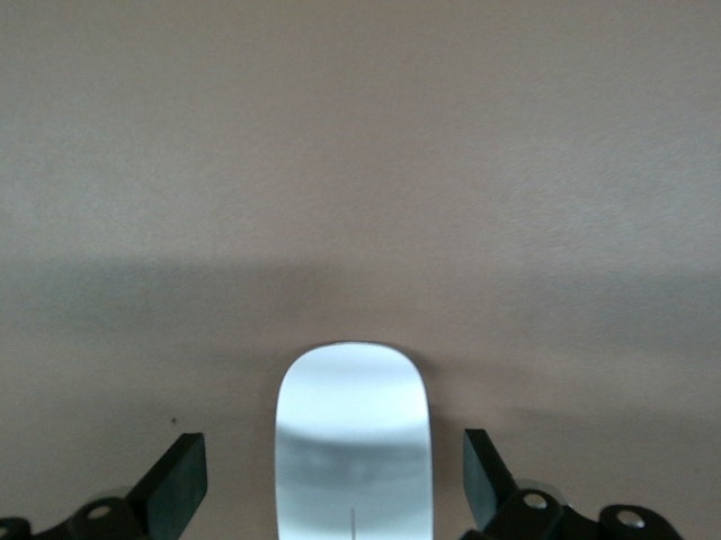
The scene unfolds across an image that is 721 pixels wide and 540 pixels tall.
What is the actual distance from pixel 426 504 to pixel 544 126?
5.85 inches

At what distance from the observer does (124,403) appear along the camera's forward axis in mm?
181

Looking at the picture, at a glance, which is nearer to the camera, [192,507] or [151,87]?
[192,507]

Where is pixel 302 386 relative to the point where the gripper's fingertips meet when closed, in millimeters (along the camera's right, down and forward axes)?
(-13, -19, 4)

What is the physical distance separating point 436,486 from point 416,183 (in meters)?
0.12

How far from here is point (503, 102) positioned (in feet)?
0.55

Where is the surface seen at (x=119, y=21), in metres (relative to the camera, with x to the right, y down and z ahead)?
(-0.097, -0.101, 0.172)

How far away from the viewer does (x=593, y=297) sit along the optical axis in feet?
0.55

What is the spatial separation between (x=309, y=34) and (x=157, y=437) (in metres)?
0.17

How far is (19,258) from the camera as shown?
0.18m

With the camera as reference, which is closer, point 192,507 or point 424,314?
point 192,507

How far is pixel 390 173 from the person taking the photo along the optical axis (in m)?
0.17

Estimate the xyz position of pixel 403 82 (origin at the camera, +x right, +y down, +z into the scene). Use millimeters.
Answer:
(15, -74, 168)

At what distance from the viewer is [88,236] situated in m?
0.18

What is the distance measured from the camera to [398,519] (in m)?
0.16

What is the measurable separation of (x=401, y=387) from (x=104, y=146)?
0.15 metres

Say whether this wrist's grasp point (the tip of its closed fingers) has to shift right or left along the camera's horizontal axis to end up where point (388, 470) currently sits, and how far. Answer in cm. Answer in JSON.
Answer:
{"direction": "right", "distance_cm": 1.9}

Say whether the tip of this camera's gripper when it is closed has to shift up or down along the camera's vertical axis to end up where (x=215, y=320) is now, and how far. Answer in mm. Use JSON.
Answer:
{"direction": "up", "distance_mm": 44}

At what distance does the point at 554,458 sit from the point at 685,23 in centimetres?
17.3

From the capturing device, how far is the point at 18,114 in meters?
0.18

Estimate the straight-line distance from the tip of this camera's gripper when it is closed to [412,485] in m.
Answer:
0.03

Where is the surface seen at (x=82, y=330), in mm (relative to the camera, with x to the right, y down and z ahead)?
(-117, 23, 180)

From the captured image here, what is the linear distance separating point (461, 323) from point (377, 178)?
0.216 ft

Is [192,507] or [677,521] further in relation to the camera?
[677,521]

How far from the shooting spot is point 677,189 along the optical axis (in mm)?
165
